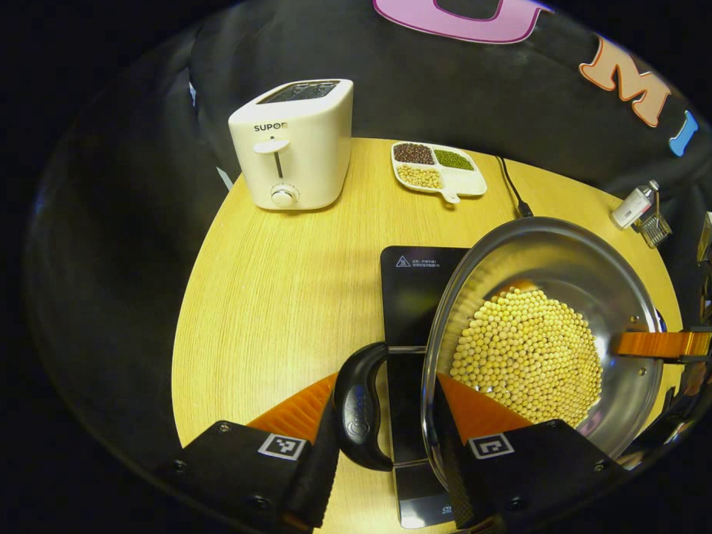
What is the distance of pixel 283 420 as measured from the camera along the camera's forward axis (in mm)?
89

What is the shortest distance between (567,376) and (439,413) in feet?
0.525

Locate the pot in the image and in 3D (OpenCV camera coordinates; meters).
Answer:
[548, 338], at (0.171, 0.073, 0.161)

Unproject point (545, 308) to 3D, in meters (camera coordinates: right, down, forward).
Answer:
(0.175, 0.043, 0.176)

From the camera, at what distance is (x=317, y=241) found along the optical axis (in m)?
0.290

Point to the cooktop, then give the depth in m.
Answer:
(414, 300), 0.187 m

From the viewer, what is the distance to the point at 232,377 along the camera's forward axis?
0.653 feet

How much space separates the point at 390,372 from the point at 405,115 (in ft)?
1.531

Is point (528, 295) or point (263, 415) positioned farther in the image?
point (528, 295)

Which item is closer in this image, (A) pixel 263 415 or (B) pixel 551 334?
(A) pixel 263 415

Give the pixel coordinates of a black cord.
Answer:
[512,189]

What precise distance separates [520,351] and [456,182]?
0.968 feet

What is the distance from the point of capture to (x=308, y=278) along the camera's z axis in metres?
0.262

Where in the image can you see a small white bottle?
(631,208)

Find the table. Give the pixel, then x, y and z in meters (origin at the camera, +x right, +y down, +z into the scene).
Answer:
(280, 285), at (-0.083, 0.022, 0.258)

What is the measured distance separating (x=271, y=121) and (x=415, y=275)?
0.226m

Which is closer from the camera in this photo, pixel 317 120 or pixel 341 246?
pixel 317 120

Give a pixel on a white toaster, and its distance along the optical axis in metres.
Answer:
[293,143], 0.225 metres

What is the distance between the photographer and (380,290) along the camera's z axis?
25.4 cm

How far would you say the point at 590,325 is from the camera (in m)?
0.157

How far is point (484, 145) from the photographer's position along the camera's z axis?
1.308 feet

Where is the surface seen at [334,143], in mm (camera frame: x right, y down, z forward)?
(-29, -157, 243)

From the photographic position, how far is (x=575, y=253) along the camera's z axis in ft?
0.494
